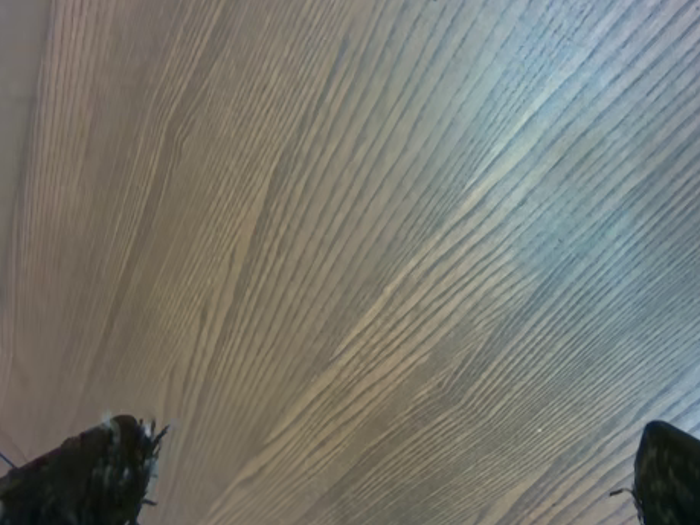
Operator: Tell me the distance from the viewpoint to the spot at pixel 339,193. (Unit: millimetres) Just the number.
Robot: 346
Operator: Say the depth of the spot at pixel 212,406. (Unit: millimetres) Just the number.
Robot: 496
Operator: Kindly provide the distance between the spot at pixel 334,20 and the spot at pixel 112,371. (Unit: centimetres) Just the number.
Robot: 45.0
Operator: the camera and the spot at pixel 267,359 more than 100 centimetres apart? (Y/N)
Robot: N
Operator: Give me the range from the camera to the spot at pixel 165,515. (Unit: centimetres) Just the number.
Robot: 60.9
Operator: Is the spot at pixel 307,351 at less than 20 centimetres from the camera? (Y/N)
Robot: N
